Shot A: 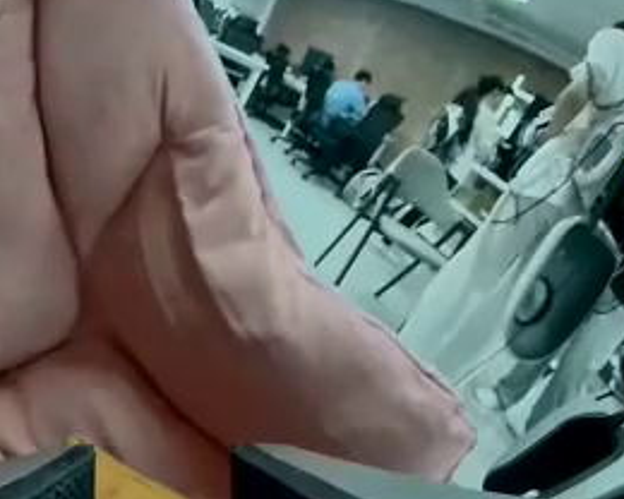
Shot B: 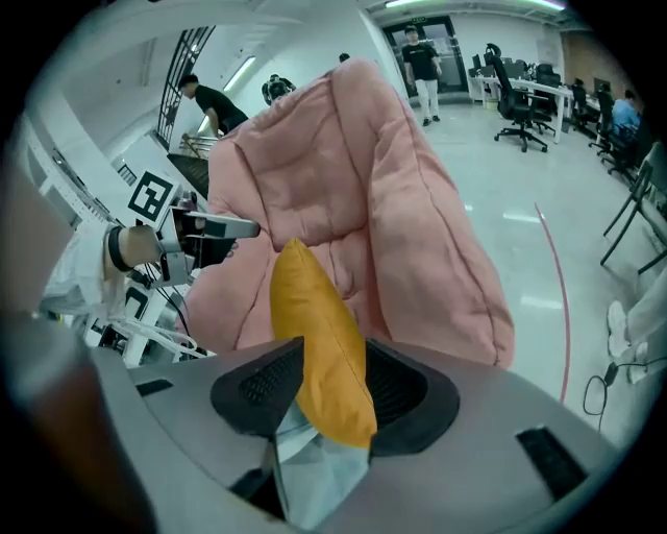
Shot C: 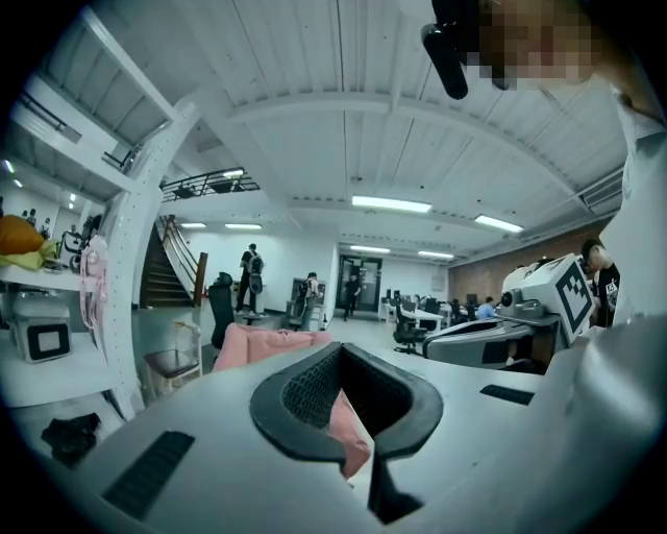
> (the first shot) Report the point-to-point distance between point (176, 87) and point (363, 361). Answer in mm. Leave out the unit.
295
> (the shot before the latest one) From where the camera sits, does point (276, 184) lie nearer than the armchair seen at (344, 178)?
No.
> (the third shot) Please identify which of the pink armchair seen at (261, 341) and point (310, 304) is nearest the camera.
pink armchair seen at (261, 341)
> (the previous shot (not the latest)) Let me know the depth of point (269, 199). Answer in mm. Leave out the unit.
517
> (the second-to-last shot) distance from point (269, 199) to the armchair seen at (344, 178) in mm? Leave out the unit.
280
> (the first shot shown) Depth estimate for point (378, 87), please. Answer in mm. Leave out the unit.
5013
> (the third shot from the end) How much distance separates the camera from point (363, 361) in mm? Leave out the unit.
295
